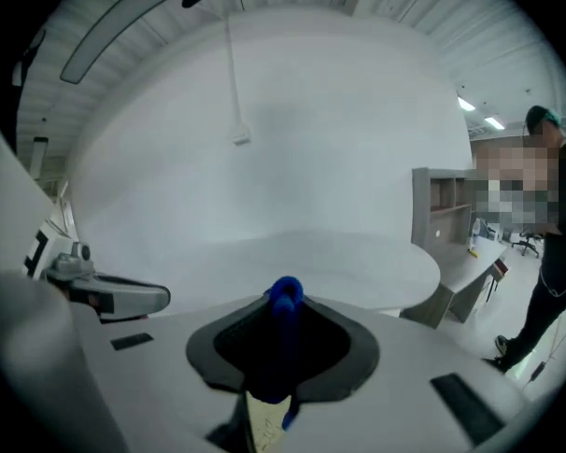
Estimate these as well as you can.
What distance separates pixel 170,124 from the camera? Approximately 24.6 in
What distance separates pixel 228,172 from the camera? Approximately 28.0 in
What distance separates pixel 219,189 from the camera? Approximately 29.0 in
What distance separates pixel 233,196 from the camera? Approximately 29.4 in
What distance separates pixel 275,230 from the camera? Approximately 30.9 in
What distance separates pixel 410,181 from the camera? Approximately 26.0 in
